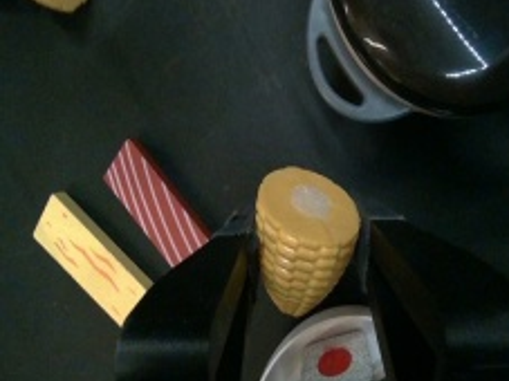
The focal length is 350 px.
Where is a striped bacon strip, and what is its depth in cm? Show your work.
Position in the image: (135, 178)
Endpoints: (135, 216), (173, 186)
Apparent span = sqrt((173 - 135)^2 + (216 - 186)^2) = 48 px
Actual span: about 2.6 cm
Depth = focal length * actual span / apparent span = 350 * 2.6 / 48 = 19.0 cm
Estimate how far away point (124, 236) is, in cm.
21.5
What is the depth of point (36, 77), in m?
0.22
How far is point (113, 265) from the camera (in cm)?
20.7
